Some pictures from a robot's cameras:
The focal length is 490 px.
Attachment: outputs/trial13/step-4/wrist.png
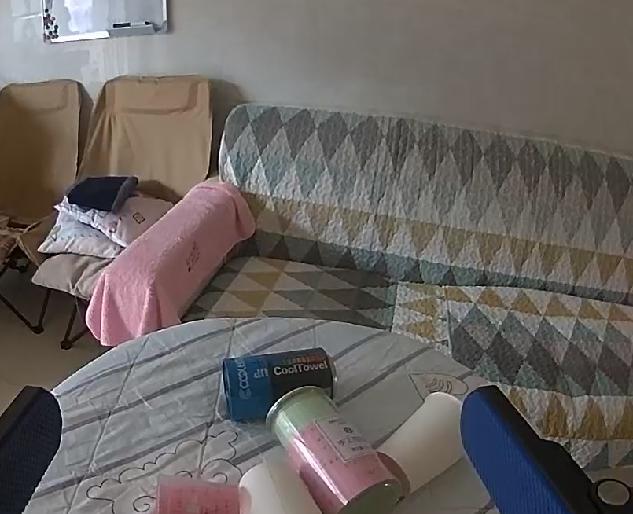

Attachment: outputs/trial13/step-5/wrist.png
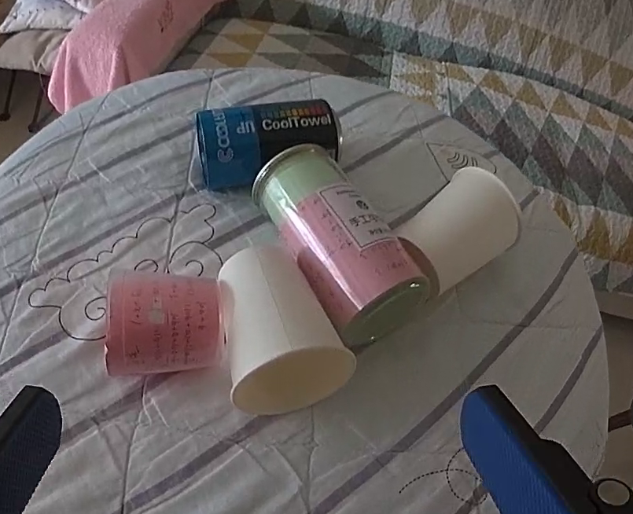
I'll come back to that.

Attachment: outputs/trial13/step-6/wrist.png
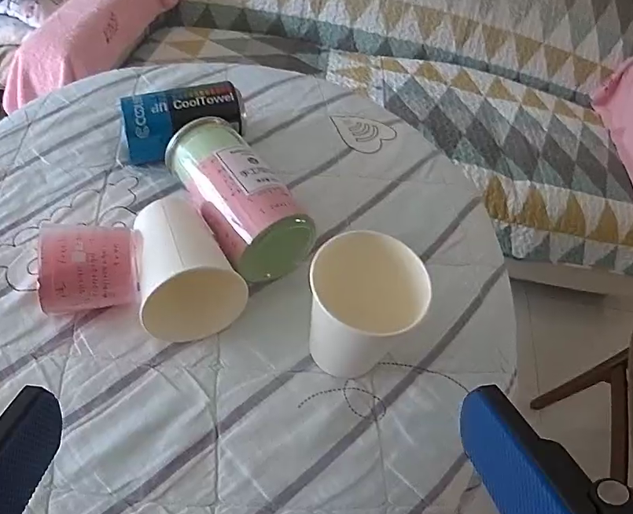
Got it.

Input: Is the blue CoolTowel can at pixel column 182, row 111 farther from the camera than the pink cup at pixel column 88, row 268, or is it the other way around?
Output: blue CoolTowel can
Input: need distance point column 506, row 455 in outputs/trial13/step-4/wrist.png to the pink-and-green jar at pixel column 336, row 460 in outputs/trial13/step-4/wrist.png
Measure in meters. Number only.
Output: 0.32
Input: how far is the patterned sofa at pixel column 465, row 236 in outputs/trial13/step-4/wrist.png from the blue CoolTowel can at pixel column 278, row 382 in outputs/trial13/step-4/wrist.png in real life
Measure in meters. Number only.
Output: 1.09
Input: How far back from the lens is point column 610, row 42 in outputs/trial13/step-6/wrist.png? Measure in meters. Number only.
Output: 1.22
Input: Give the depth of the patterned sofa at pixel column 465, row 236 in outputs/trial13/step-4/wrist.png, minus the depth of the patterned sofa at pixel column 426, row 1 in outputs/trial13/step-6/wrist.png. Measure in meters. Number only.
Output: 0.20
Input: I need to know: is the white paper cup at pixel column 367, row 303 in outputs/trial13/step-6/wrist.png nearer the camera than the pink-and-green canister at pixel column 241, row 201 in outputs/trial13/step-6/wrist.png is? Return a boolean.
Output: true
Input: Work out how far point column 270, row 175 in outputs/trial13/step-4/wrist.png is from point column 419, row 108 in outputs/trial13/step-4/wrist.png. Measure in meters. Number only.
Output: 0.54
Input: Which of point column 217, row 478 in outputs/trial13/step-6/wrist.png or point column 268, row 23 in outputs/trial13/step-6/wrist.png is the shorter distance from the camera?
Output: point column 217, row 478 in outputs/trial13/step-6/wrist.png
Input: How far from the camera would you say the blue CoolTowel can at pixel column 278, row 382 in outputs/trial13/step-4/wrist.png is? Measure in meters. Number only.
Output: 0.48
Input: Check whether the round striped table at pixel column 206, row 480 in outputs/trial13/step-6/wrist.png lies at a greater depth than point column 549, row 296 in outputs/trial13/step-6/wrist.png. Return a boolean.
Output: false
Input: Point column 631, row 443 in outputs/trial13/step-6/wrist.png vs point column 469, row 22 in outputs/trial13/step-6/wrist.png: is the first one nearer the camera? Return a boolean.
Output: true
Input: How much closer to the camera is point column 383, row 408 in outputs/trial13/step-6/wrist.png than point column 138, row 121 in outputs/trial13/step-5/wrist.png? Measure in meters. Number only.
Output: 0.10
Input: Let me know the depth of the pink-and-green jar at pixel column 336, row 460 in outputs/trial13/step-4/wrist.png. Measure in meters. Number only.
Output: 0.38
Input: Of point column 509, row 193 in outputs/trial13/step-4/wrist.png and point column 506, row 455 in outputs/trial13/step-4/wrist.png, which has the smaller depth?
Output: point column 506, row 455 in outputs/trial13/step-4/wrist.png
